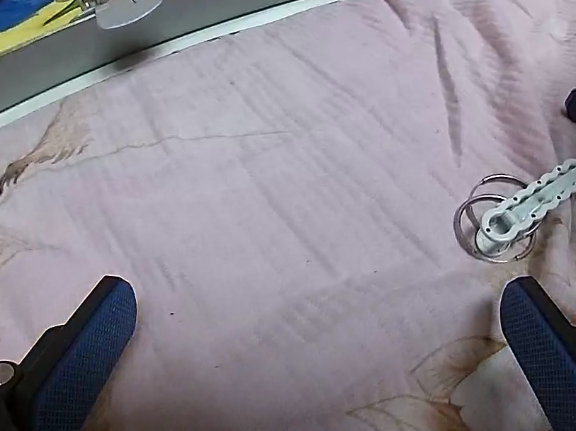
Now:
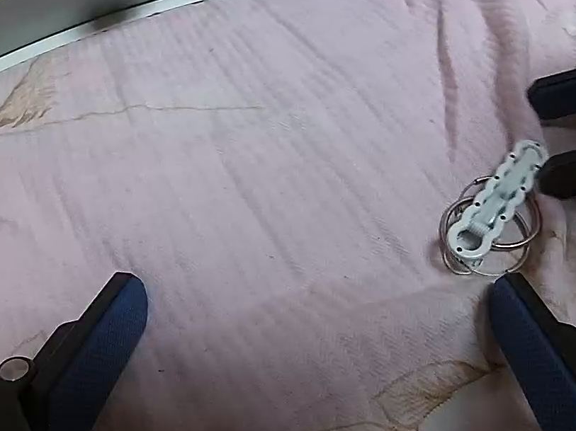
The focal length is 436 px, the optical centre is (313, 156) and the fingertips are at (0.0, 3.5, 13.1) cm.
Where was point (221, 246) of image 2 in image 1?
[261, 254]
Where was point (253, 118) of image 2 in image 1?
[277, 141]
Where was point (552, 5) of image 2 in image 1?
[538, 13]
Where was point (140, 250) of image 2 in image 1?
[188, 263]
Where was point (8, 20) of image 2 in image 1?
[34, 64]
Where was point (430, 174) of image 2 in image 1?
[440, 178]
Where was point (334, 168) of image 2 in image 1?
[354, 178]
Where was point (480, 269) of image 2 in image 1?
[493, 255]
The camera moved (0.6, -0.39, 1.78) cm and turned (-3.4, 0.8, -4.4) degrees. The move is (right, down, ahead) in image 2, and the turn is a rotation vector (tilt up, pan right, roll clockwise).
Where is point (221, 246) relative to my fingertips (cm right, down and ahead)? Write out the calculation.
In image 1: (261, 254)
Lens distortion: too large to triangulate
Depth by eye: about 11.9 cm
Right of the camera = (x - centre x) * depth / focal length = (221 - 313) * 11.9 / 436 = -2.5 cm
Down from the camera = (y - centre y) * depth / focal length = (246 - 156) * 11.9 / 436 = 2.5 cm
From the fingertips = (right, down, depth) - fingertips = (-2.5, 2.5, 11.9) - (0.0, 3.5, 13.1) = (-2.5, -1.0, -1.2) cm
Between the fingers? maybe
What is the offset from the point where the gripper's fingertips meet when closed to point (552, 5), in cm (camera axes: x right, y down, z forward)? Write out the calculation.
In image 1: (538, 13)
Lens distortion: too large to triangulate
Depth by eye: about 20.9 cm
Right of the camera: about 13.5 cm
Down from the camera: about -8.6 cm
From the fingertips = (right, down, depth) - fingertips = (13.5, -8.6, 20.9) - (0.0, 3.5, 13.1) = (13.5, -12.1, 7.8) cm
Between the fingers? no
